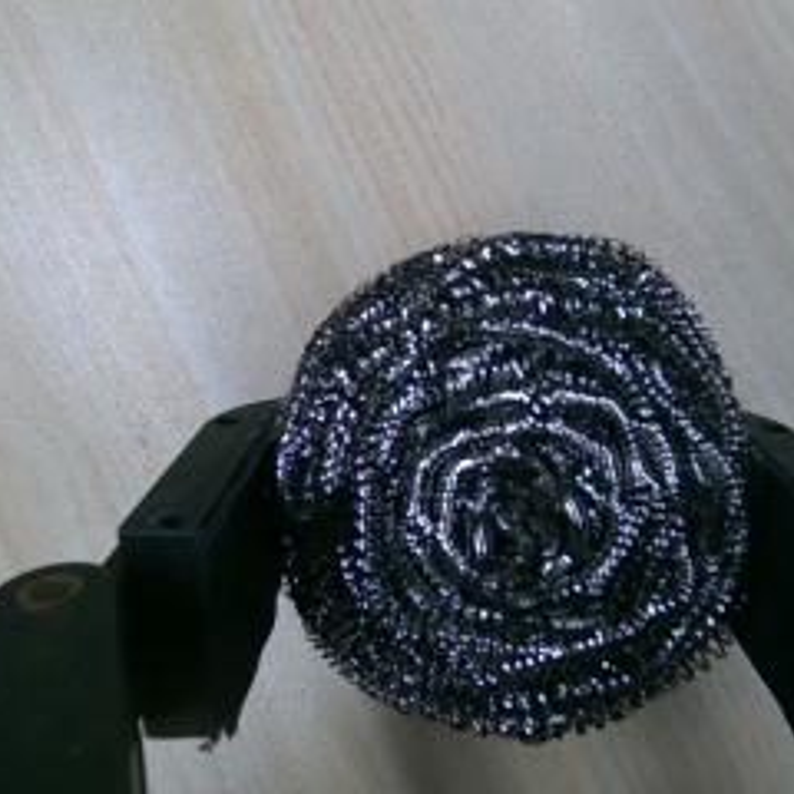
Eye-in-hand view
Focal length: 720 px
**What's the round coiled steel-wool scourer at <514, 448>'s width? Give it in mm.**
49 millimeters

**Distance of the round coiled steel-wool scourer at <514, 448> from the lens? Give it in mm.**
72 millimeters

